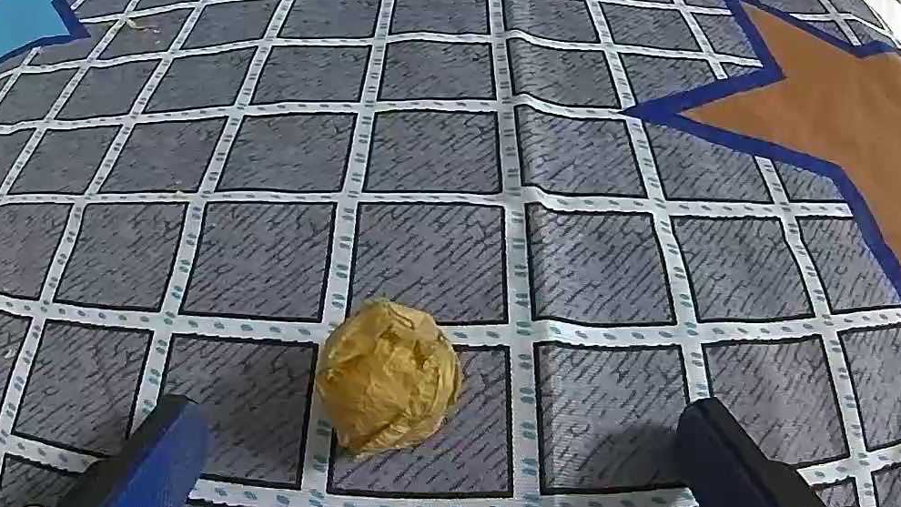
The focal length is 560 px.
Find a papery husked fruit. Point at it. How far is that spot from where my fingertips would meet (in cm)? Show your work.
Where the fingertips would meet: at (443, 395), depth ≈ 12.9 cm
Papery husked fruit: at (388, 375), depth ≈ 9.7 cm
Ahead = object depth - fingertip depth = 9.7 - 12.9 = -3.2 cm
Right of the fingertips ≈ -1.0 cm
Down from the fingertips ≈ -1.3 cm
Straight-line distance = √(ahead² + right² + down²) = √((-3.2)² + (-1.0)² + (-1.3)²) = 3.6 cm
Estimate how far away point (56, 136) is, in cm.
17.0
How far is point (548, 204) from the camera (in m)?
0.147
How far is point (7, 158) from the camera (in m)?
0.164
